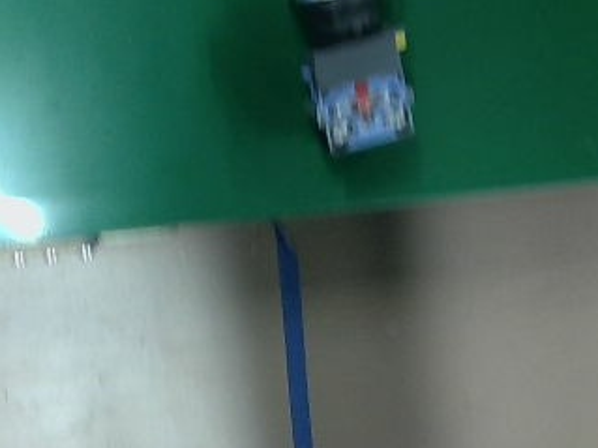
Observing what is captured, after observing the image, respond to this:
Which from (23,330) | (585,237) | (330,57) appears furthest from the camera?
(585,237)

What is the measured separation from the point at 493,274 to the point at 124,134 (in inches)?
8.31

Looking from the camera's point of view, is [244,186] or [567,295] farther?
[567,295]

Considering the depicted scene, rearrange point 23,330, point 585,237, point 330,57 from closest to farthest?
1. point 330,57
2. point 23,330
3. point 585,237

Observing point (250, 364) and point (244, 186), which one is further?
point (250, 364)

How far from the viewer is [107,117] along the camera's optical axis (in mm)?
341

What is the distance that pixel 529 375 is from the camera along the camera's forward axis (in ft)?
1.54

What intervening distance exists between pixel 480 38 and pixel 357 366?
0.607 ft

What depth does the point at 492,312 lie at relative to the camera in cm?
45.9

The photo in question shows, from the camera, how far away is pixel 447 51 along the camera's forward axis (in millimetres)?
352

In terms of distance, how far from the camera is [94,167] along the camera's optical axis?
0.34 metres

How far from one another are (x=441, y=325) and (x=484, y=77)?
0.15 metres

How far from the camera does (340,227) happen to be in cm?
43.9

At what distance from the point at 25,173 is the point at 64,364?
132 mm

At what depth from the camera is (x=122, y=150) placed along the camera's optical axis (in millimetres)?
344

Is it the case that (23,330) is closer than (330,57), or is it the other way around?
(330,57)

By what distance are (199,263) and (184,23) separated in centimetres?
13.8

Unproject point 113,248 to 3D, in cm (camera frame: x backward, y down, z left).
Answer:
(-42.6, 1.2, 9.2)

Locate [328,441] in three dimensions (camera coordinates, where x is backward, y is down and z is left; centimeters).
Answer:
(-46.3, 11.4, -1.5)

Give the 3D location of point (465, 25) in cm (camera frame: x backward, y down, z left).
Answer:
(-35.1, -7.9, -6.6)

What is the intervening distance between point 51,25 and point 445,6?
0.15m

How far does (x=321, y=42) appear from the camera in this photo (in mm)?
339

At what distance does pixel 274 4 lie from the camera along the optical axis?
0.34 metres
